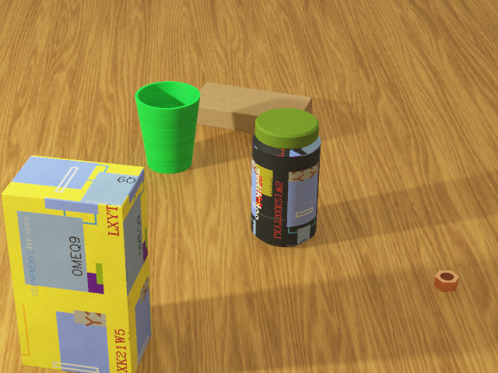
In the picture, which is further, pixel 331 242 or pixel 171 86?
pixel 171 86

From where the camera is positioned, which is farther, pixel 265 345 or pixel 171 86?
pixel 171 86

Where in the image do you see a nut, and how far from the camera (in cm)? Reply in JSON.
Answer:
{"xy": [446, 280], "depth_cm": 95.8}

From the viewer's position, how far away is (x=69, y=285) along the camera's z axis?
2.669 ft

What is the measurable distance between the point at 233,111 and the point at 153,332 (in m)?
0.384

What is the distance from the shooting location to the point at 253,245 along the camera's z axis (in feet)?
3.357

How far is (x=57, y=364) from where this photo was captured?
33.76 inches

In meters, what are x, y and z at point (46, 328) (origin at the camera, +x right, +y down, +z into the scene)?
(-0.161, 0.113, 0.840)

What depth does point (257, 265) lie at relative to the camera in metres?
0.994

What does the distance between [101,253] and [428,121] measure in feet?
1.904

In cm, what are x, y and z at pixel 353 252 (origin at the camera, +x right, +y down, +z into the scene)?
(10.0, 6.3, 101.5)

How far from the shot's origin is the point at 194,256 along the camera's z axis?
100.5 centimetres

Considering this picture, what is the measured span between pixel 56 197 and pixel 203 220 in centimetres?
30.1

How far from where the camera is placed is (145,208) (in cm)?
83.4

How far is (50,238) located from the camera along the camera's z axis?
0.794 meters

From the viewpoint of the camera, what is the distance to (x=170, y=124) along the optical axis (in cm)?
110.3

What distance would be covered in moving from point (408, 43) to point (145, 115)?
0.504m

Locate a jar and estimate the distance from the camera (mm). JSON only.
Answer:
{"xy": [285, 176], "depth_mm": 974}
